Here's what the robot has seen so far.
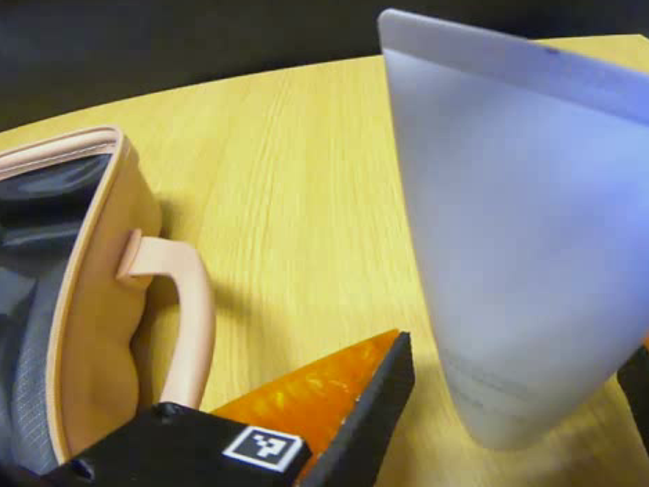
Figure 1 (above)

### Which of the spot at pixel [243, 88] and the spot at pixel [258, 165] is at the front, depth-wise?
The spot at pixel [258, 165]

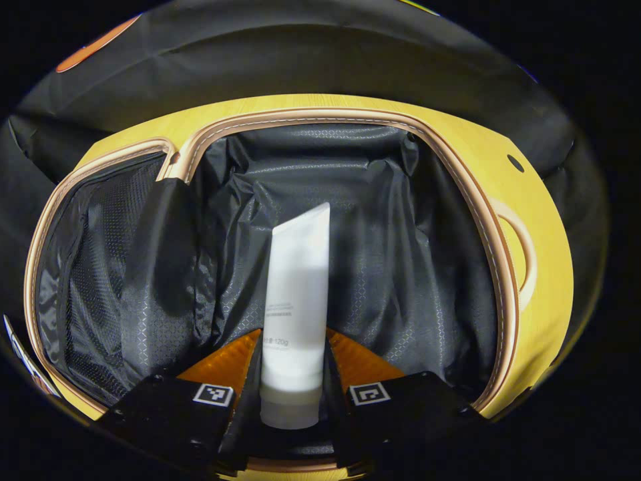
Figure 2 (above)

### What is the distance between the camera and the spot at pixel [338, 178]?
20.9 cm

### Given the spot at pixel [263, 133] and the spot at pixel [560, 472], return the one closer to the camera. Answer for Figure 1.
The spot at pixel [560, 472]

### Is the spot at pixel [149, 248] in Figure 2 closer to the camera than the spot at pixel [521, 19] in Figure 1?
Yep

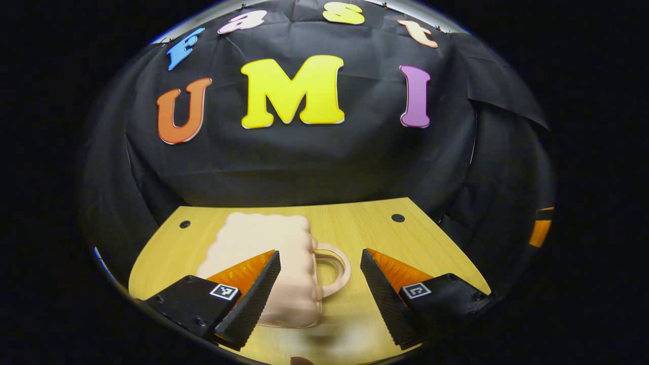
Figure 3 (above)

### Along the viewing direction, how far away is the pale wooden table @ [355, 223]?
55.7 cm

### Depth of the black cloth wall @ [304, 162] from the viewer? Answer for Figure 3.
55.6 cm

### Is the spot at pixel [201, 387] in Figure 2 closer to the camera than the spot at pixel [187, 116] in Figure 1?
Yep

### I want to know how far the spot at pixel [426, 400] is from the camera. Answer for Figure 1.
18.9 cm

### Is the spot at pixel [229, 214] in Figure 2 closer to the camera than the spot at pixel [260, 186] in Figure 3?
Yep

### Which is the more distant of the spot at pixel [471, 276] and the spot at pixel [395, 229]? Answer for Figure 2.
The spot at pixel [395, 229]

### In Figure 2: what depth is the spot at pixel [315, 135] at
17.5 cm

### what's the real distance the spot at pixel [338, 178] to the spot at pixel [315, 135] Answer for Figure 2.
5.5 cm

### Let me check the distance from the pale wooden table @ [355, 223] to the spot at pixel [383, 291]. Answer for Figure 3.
48.8 cm

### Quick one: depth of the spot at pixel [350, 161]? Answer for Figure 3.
57.5 cm

